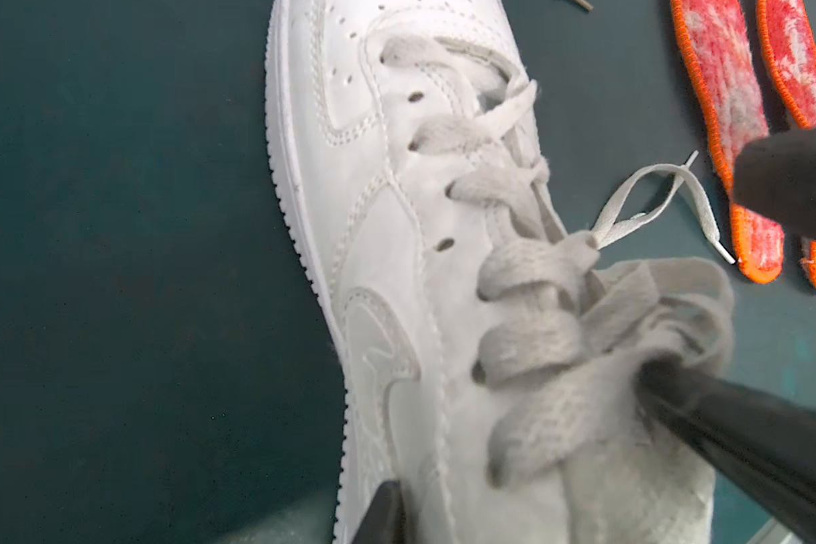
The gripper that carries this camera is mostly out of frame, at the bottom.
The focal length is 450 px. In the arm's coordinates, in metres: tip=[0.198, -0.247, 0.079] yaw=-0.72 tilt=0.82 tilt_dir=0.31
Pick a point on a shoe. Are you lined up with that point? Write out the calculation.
Shoe: pixel (492, 344)
Where the gripper would land if lowered vertically: (450, 516)
Offset right in the image: about -0.002 m
Offset up in the image: about 0.033 m
Image right, in the arm's axes = (cos(yaw), sin(yaw)) = (cos(-0.72), sin(-0.72)) = (0.752, -0.659)
Image up, in the arm's axes = (-sin(yaw), cos(yaw)) = (0.659, 0.752)
Move = offset right * image right + offset up * image up = -0.002 * (0.752, -0.659) + 0.033 * (0.659, 0.752) = (0.020, 0.026) m
Goal = tip + move = (0.198, -0.247) + (0.020, 0.026) = (0.218, -0.221) m
Length of the move = sqrt(0.020^2 + 0.026^2) = 0.033 m
Lined up (within 0.02 m)? 0.033 >= 0.02, so no
